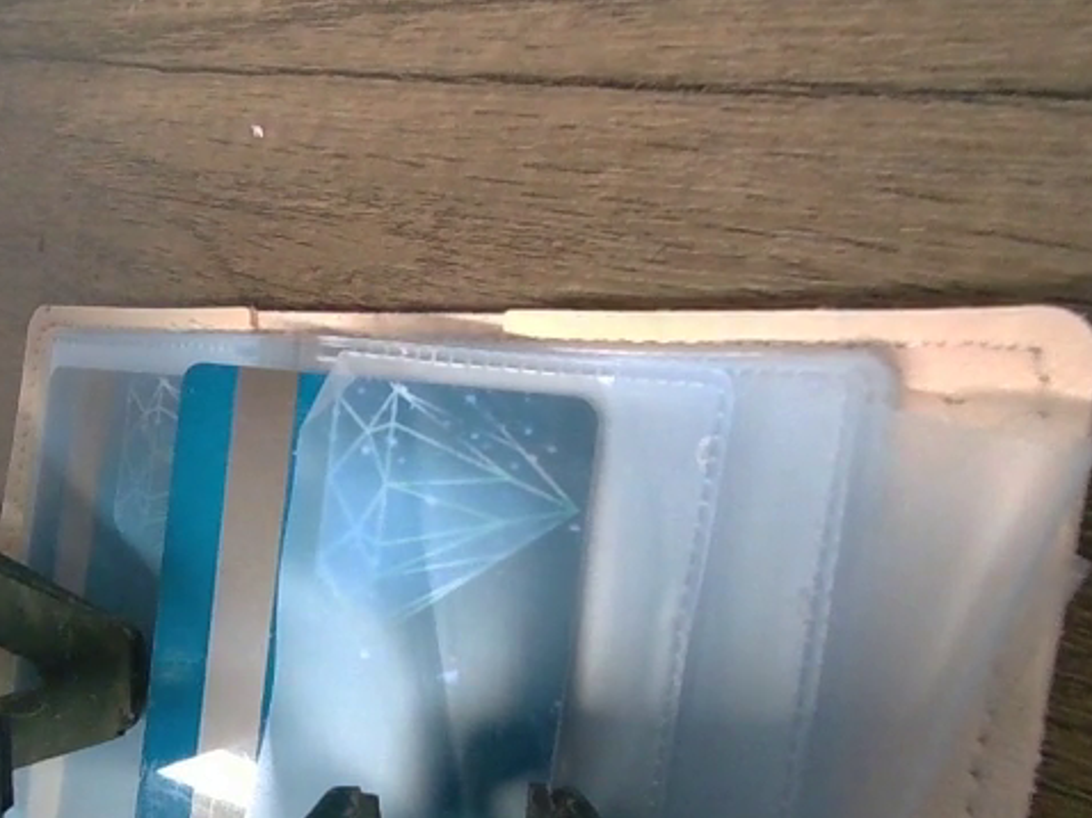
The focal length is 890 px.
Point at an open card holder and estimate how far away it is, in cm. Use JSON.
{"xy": [809, 567], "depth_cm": 8.4}
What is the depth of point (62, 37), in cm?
16.9
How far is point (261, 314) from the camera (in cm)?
13.3
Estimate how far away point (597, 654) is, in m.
0.096
